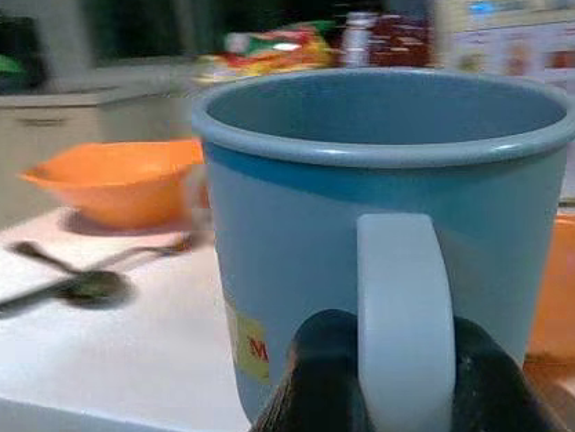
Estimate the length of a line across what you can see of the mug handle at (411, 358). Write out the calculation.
Real size ≈ 1.2 cm
Edge pixels: (358, 360), (453, 358)
Size in the image = √((453 − 358)² + (360 − 358)²) = 95 px
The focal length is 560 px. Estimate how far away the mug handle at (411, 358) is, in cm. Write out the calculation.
Distance = focal length × real size ÷ size in the image = 560 × 1.2 ÷ 95 = 7.1 cm
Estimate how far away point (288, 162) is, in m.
0.099
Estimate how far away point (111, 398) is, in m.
0.273
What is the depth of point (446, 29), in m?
0.452
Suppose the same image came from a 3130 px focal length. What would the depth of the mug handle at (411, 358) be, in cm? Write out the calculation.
Distance = focal length × real size ÷ size in the image = 3130 × 1.2 ÷ 95 = 39.5 cm
